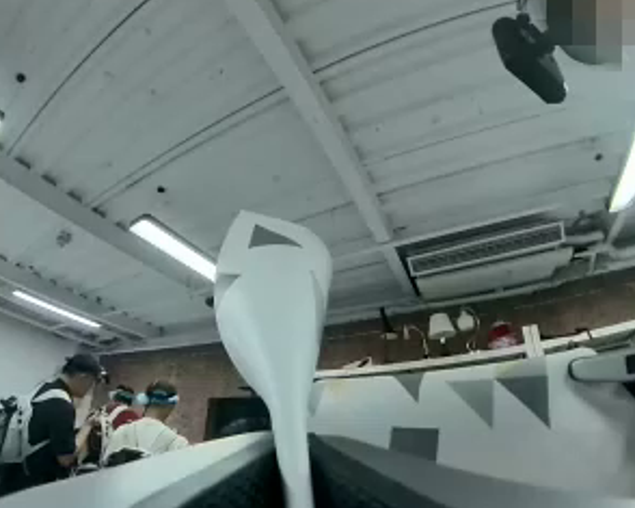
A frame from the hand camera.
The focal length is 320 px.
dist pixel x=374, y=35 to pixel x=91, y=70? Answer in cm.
approximately 144.4 cm

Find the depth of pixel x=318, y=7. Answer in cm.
approximately 128.7 cm

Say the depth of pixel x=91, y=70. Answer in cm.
approximately 138.0 cm

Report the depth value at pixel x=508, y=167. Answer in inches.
approximately 83.5 in

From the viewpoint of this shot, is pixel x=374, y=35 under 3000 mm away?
yes

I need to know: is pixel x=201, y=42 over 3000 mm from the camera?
no

